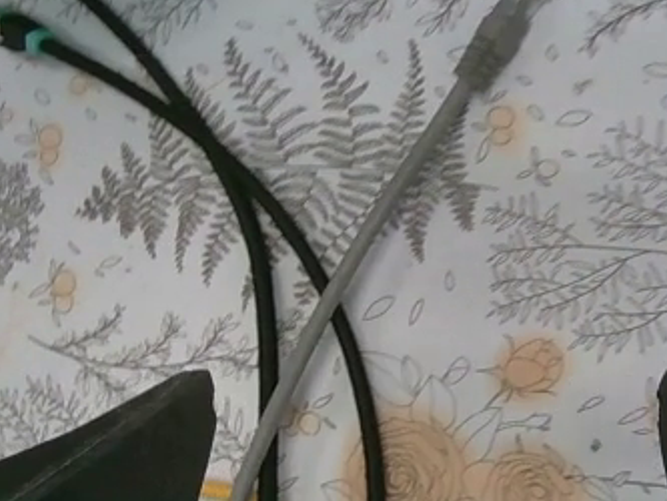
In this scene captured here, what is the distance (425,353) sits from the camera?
10.19 inches

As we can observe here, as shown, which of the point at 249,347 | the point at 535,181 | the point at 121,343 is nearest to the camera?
the point at 535,181

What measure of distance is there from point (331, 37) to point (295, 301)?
0.317 ft

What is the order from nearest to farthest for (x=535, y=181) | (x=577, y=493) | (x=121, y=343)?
1. (x=577, y=493)
2. (x=535, y=181)
3. (x=121, y=343)

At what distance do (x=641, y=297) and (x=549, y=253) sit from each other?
3.2cm

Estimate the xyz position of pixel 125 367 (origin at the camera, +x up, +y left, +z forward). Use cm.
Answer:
(-4.4, 7.6, 30.2)

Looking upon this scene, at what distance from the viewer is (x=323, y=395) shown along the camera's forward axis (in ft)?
0.886

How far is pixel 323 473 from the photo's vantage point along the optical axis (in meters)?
0.265

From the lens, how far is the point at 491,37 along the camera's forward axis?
26.1cm

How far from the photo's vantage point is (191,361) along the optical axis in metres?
0.292

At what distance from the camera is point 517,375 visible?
0.807ft

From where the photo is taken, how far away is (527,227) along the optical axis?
0.253 meters

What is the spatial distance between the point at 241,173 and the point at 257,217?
0.055ft

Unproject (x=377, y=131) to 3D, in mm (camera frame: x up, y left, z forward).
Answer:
(42, -16, 279)

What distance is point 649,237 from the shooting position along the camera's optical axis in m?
0.237

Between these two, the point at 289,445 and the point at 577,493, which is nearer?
the point at 577,493

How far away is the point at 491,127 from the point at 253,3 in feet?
0.350

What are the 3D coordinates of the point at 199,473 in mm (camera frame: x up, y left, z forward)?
(-40, 24, 143)

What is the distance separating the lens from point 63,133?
33.0cm

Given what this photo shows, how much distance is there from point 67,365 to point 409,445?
0.138 metres

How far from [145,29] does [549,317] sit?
19.4 cm

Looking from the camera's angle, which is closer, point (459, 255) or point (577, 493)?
point (577, 493)
